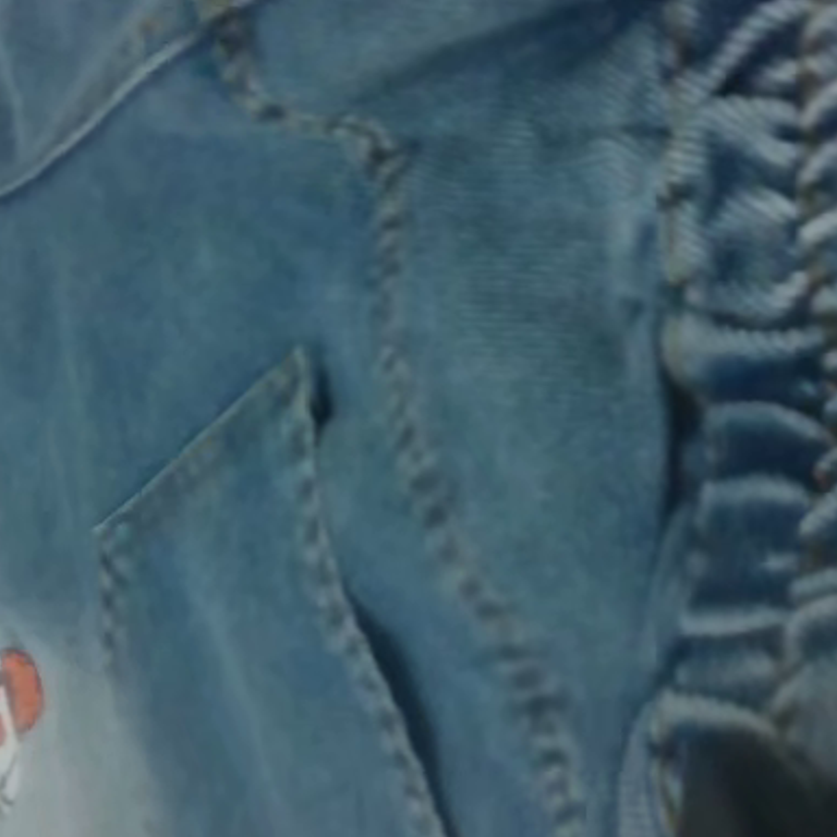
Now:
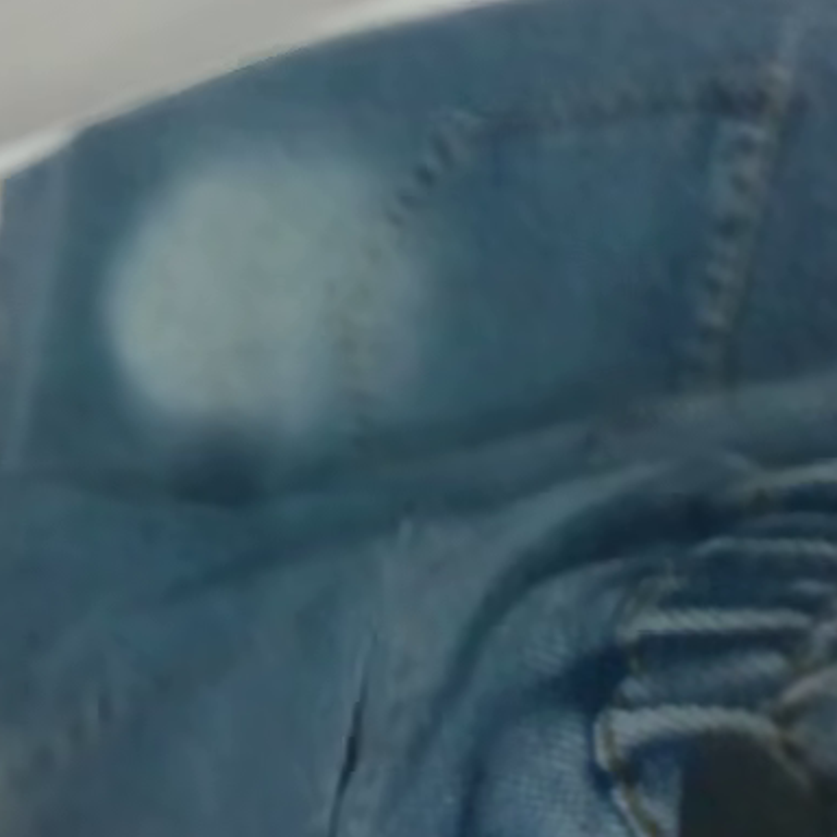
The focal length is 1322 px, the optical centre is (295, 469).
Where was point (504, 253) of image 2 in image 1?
out of view
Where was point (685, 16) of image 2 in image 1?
out of view
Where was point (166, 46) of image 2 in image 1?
out of view
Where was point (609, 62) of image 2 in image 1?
out of view
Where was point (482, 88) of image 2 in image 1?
out of view
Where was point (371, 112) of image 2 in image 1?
out of view
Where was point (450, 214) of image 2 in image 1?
out of view
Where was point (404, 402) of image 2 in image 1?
out of view
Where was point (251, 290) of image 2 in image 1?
out of view
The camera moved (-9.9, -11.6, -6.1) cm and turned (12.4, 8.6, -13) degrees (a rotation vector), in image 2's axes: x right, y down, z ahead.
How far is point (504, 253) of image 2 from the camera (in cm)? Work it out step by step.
Same point in image 1: out of view, so can't triangulate
Depth by eye ≈ 38.9 cm
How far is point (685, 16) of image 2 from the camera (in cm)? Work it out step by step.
Same point in image 1: out of view, so can't triangulate
Depth by eye ≈ 35.8 cm
